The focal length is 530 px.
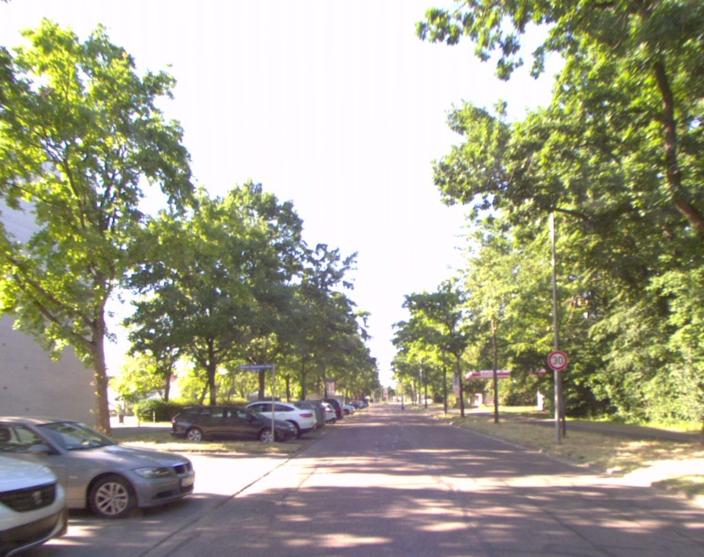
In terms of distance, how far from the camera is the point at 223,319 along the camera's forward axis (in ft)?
81.4

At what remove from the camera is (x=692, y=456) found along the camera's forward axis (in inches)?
452

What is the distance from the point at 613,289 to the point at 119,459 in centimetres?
2237

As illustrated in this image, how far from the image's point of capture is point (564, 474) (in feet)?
35.9

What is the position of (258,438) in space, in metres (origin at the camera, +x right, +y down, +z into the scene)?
(-3.33, 5.75, 18.65)

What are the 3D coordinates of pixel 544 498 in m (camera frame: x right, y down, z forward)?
(3.32, 3.68, 8.31)

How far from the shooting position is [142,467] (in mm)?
7347

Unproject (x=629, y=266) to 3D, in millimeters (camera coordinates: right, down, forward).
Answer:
(11465, -437, 21884)

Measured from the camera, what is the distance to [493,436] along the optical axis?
72.9 ft

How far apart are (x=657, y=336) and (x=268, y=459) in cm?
1987

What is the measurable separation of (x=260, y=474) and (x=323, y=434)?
13.7 m

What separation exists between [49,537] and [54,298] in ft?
46.4

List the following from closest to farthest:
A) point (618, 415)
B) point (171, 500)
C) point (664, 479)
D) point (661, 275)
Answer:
point (171, 500), point (664, 479), point (661, 275), point (618, 415)

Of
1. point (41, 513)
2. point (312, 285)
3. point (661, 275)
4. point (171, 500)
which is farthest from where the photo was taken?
point (312, 285)

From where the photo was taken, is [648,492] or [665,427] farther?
[665,427]

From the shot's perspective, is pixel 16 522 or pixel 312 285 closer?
pixel 16 522

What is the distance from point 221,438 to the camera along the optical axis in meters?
18.8

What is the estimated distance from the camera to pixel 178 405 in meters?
44.1

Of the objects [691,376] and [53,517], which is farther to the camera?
[691,376]

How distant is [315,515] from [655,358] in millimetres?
20518

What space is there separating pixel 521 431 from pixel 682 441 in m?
7.78

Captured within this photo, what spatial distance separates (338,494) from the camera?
9.01 metres

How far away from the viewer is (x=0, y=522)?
15.1ft
